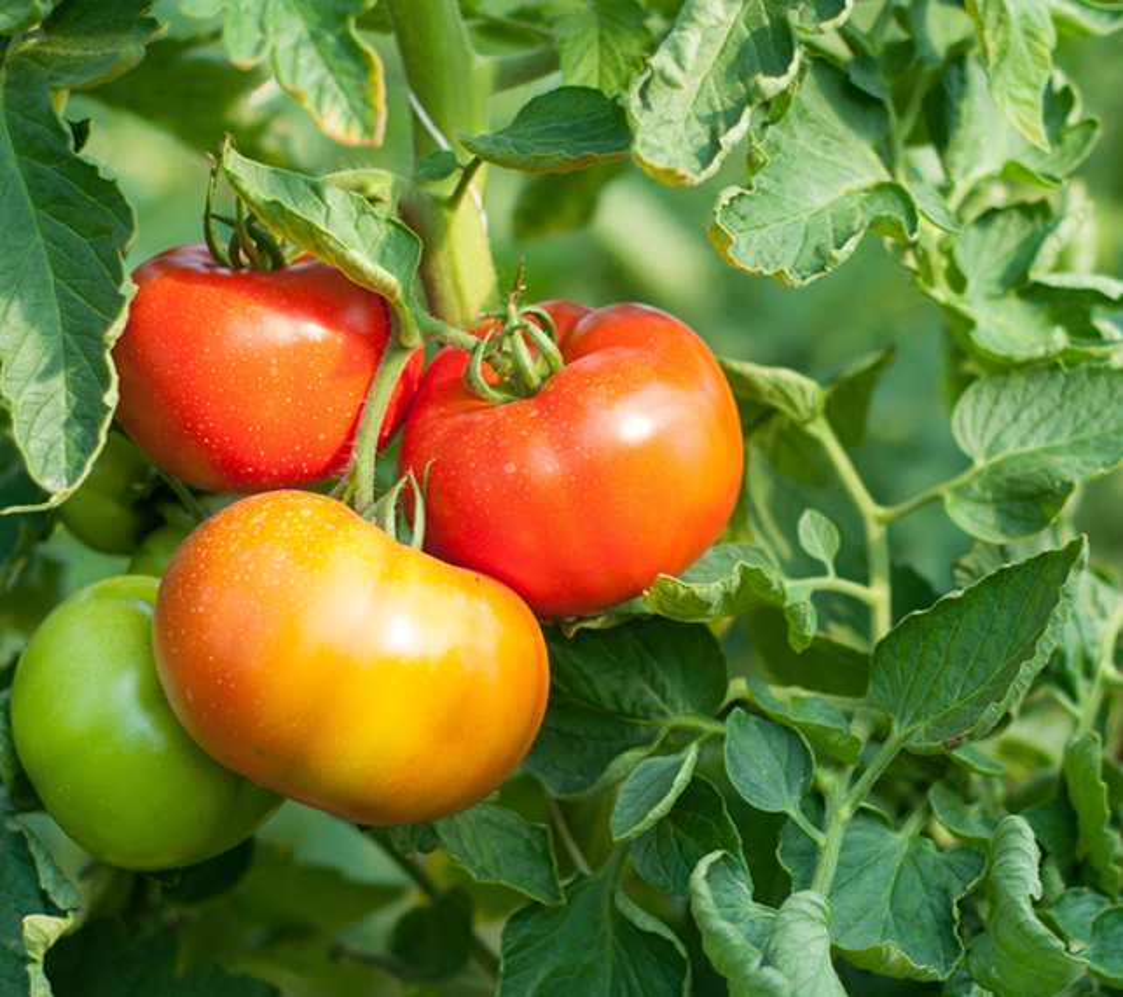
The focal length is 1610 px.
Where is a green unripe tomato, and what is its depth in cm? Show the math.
Location: (123, 741)
Endpoints: (53, 615), (192, 863)
Size in pixels = sqrt((192 - 53)**2 + (863 - 615)**2) = 284 px
True size ~ 6.4 cm
Depth = focal length * true size / size in pixels = 1610 * 6.4 / 284 = 36.3 cm
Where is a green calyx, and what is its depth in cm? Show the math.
Location: (241, 233)
Endpoints: (212, 158), (261, 269)
Size in pixels = sqrt((261 - 212)**2 + (269 - 158)**2) = 121 px
True size ~ 2.8 cm
Depth = focal length * true size / size in pixels = 1610 * 2.8 / 121 = 37.3 cm
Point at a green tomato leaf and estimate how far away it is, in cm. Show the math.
Location: (814, 185)
Endpoints: (757, 273), (872, 98)
Size in pixels = sqrt((872 - 757)**2 + (273 - 98)**2) = 209 px
True size ~ 4.8 cm
Depth = focal length * true size / size in pixels = 1610 * 4.8 / 209 = 37.0 cm
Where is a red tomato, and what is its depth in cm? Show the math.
Location: (348, 662)
Endpoints: (163, 582), (530, 742)
Size in pixels = sqrt((530 - 163)**2 + (742 - 582)**2) = 400 px
True size ~ 8.3 cm
Depth = focal length * true size / size in pixels = 1610 * 8.3 / 400 = 33.4 cm
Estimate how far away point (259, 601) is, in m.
0.331
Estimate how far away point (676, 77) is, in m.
0.328
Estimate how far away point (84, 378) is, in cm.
33.5
